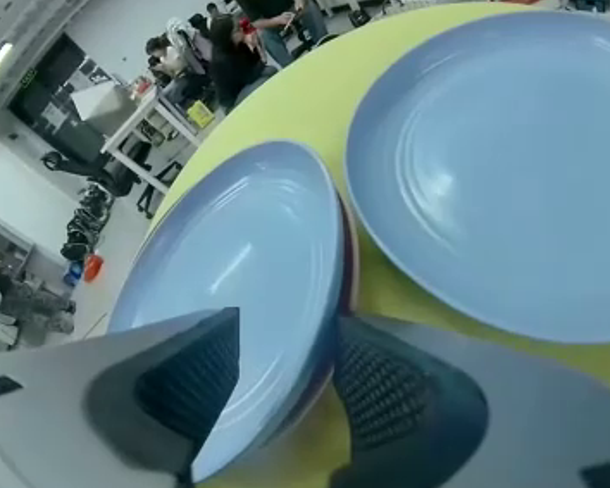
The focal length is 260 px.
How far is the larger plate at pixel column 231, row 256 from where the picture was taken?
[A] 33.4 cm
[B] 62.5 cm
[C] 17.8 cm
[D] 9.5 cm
C
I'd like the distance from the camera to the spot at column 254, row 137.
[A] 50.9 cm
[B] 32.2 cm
B
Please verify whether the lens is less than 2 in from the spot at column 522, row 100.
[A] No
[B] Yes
A
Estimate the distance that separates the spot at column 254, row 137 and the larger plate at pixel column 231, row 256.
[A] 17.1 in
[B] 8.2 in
B
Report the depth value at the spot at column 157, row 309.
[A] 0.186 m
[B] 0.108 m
A
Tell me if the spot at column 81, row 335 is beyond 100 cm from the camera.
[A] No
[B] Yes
B
